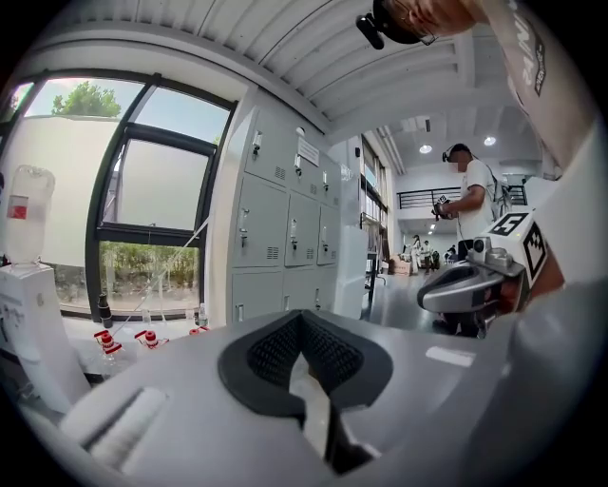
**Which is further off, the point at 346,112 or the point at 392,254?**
the point at 392,254

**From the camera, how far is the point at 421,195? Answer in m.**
5.28m

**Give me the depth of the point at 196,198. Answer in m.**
1.05m

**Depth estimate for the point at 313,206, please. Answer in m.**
0.97m

